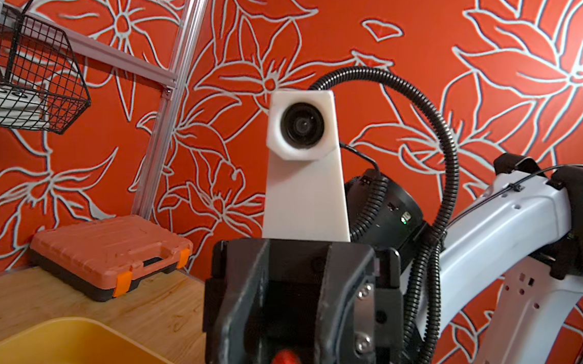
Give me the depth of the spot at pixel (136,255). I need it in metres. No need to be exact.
0.68 metres
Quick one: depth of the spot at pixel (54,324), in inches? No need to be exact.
17 inches
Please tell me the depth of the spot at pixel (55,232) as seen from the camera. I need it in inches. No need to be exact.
26 inches
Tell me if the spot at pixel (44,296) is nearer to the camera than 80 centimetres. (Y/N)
Y
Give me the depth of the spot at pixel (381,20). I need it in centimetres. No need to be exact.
73 centimetres
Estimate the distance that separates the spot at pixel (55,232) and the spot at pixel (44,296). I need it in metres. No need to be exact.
0.14 metres
